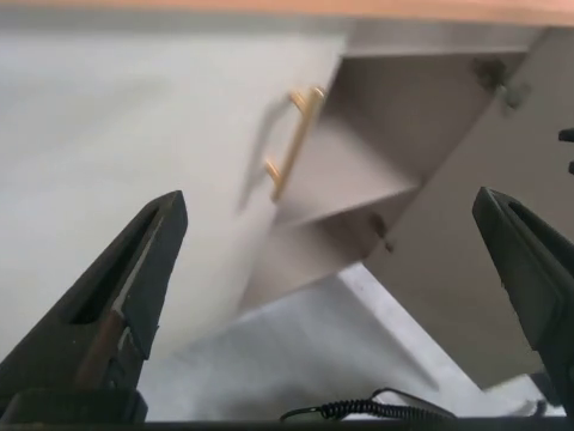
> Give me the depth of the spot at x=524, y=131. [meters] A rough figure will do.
about 0.59 m
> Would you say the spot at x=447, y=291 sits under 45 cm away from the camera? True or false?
false
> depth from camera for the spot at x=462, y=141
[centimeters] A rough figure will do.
about 69 cm
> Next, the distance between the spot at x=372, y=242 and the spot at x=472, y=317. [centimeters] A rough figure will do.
about 28 cm
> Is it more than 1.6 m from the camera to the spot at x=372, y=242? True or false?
false
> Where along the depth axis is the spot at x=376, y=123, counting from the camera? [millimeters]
about 856 mm
